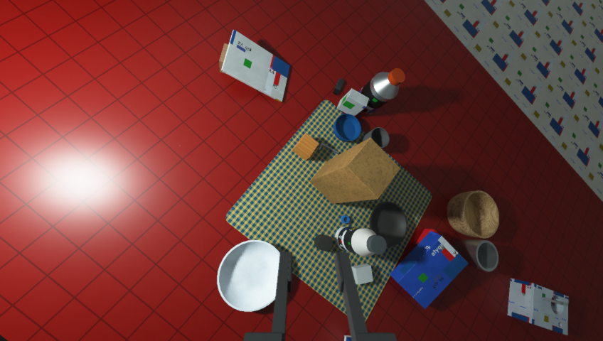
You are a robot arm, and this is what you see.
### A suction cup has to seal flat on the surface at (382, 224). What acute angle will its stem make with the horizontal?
Around 90°.

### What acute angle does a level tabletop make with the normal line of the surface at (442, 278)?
Around 73°.

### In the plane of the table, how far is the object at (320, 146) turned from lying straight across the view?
Around 25°.

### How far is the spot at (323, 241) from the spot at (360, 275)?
Around 10.7 cm.

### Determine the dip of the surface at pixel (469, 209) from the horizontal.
Around 0°.

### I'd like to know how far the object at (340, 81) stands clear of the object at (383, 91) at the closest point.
Around 3.7 cm.

